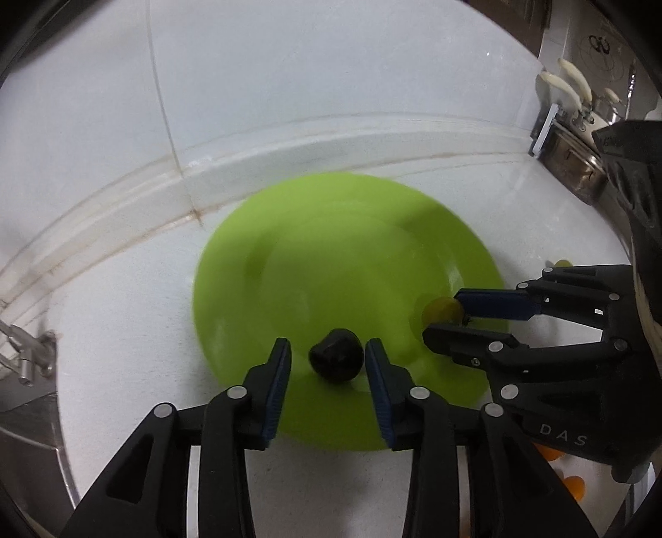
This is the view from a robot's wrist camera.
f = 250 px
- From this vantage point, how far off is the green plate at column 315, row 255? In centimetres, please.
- Maybe 18.4 cm.
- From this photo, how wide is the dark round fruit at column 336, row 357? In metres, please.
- Something like 0.027 m.
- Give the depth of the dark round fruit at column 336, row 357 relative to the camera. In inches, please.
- About 4.6 in.
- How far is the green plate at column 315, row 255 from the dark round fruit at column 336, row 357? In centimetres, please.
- About 8.8 cm apart.
